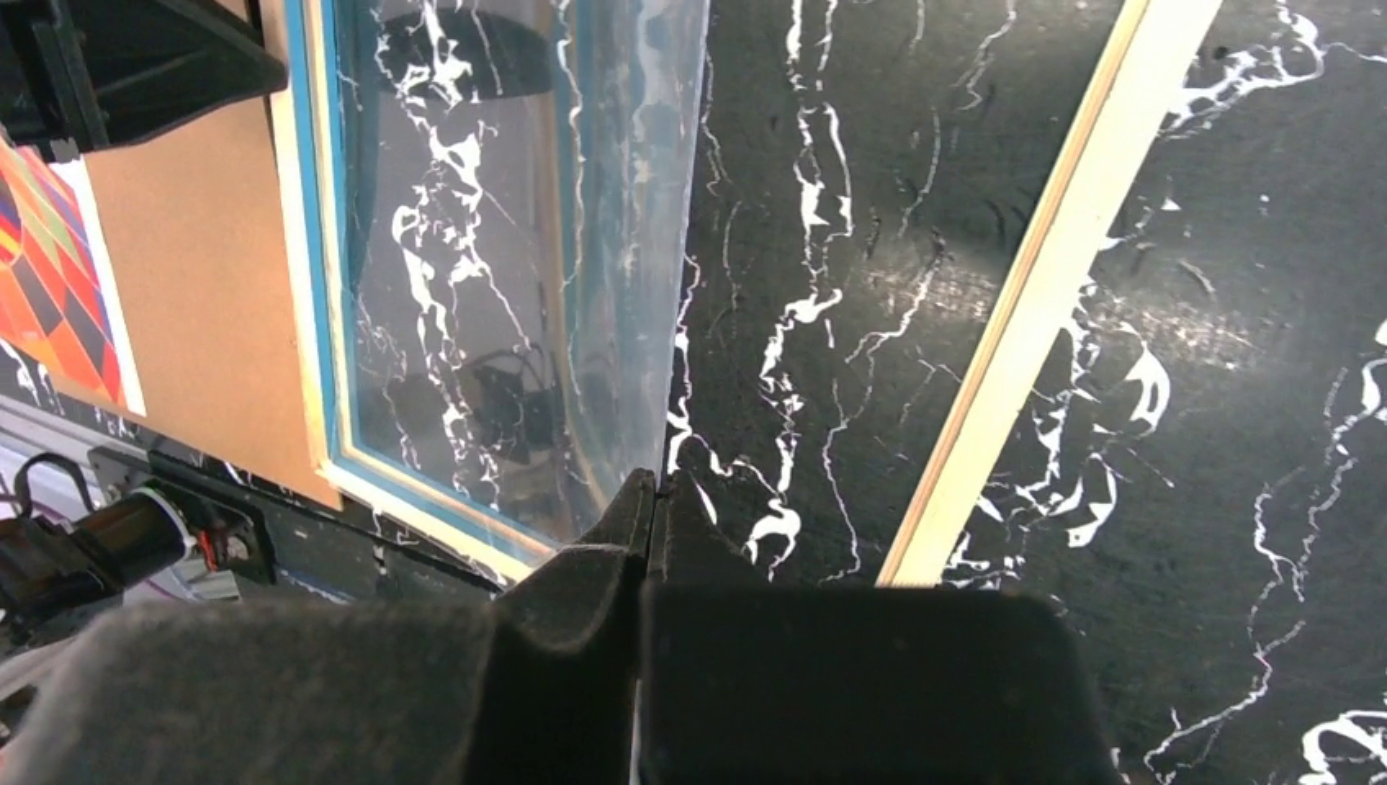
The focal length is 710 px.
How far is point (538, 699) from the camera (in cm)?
4.5
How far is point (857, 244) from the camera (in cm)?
25.0
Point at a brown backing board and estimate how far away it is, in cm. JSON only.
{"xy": [1149, 69], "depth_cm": 19.5}
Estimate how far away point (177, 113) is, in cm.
27.1
